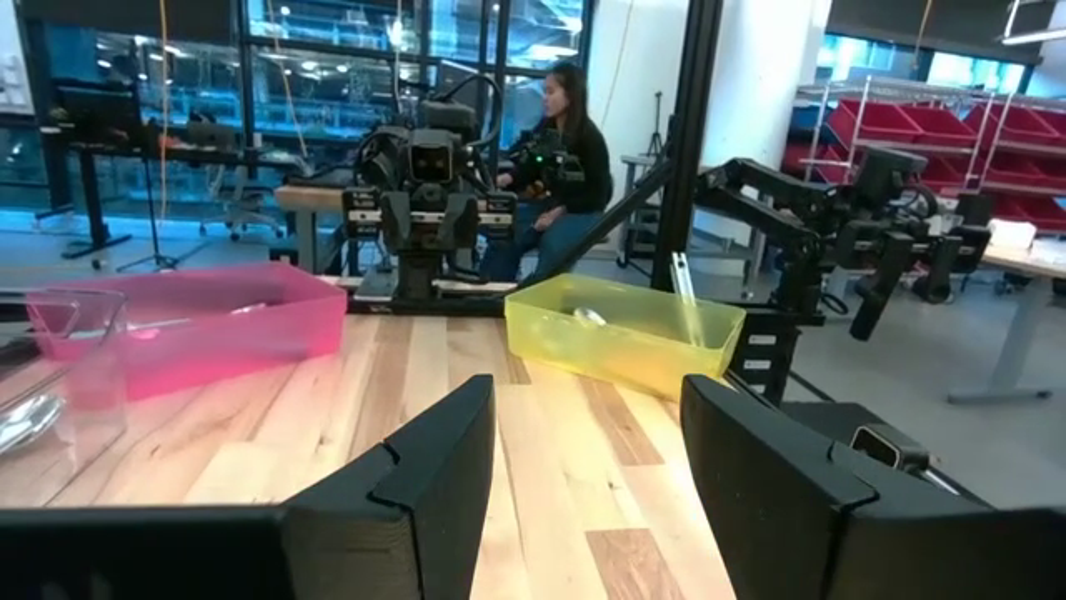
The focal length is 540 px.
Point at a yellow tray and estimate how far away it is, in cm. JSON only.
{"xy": [663, 340], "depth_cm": 54.6}
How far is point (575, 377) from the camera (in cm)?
59.4
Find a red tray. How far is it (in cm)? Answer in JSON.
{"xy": [890, 125], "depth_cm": 399.0}
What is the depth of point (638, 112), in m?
4.357
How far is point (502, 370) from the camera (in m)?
0.597
